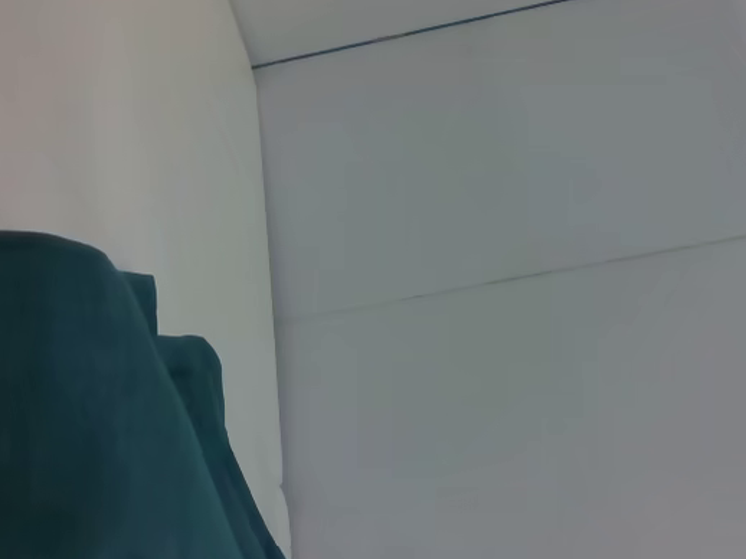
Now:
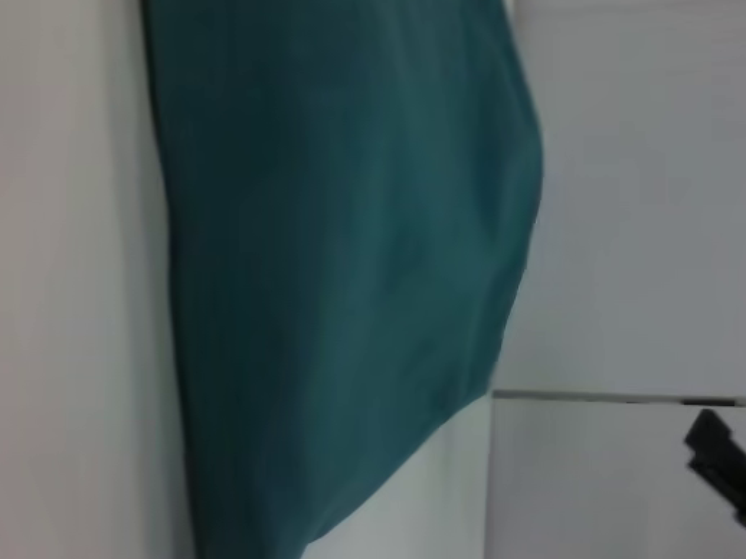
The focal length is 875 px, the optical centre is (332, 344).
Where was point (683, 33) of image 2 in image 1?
[410, 329]
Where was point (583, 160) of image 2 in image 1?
[349, 439]
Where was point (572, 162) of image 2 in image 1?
[340, 441]
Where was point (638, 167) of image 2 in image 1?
[394, 441]
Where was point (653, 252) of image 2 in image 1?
[418, 513]
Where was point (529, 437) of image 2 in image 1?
out of view
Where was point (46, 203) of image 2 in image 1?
out of view
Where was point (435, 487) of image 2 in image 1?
out of view
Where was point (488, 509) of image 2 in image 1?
out of view
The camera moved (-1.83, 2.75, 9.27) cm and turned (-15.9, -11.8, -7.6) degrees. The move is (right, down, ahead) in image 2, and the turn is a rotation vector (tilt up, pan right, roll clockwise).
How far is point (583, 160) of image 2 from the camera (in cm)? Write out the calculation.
Match in image 1: (349, 439)
Lens distortion: small
With the camera's turn undone = (349, 439) rotated by (15.9, 11.8, 7.6) degrees = (537, 207)
Shift in y = 207 - 160 = 47 px
Pixels from centre = 207 - 344 = -137 px
Depth = (focal length * move down - pixels from centre * move ahead) / shift = (875 * 2.75 - (-137) * 9.27) / 47 = (2406.25 - (-1269.99)) / 47 = 3676.24 / 47 = 78.2 cm
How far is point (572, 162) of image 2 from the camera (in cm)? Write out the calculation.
Match in image 1: (340, 441)
Lens distortion: small
With the camera's turn undone = (340, 441) rotated by (15.9, 11.8, 7.6) degrees = (528, 208)
Shift in y = 208 - 162 = 46 px
Pixels from centre = 208 - 344 = -136 px
Depth = (focal length * move down - pixels from centre * move ahead) / shift = (875 * 2.75 - (-136) * 9.27) / 46 = (2406.25 - (-1260.72)) / 46 = 3666.97 / 46 = 79.7 cm
